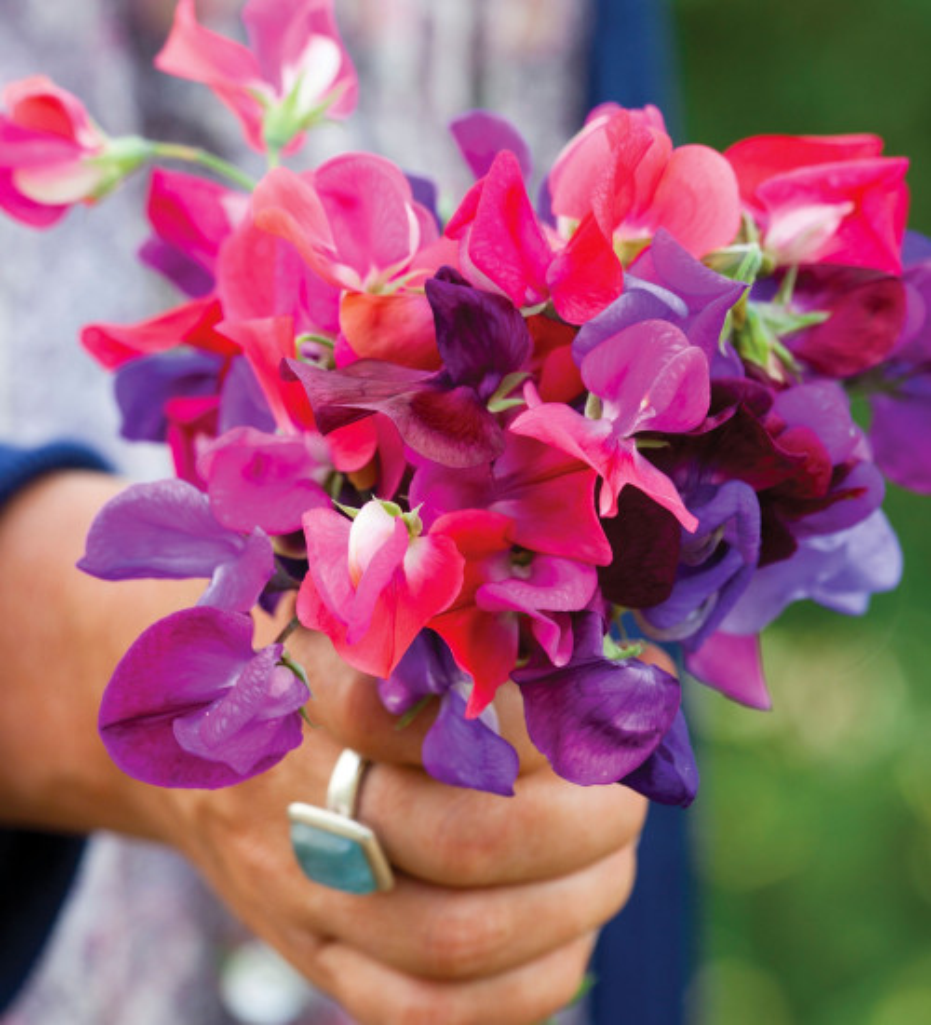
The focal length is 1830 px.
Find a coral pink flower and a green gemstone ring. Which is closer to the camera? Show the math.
Coral pink flower: pixel (362, 248), depth ~ 28.5 cm
Green gemstone ring: pixel (339, 835), depth ~ 33.0 cm
Compare the depths: 28.5 < 33.0
Answer: coral pink flower
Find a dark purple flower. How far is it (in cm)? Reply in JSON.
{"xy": [427, 394], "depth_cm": 26.3}
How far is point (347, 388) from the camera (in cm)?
26.3
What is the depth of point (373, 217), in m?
0.285
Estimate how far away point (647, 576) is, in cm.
27.5
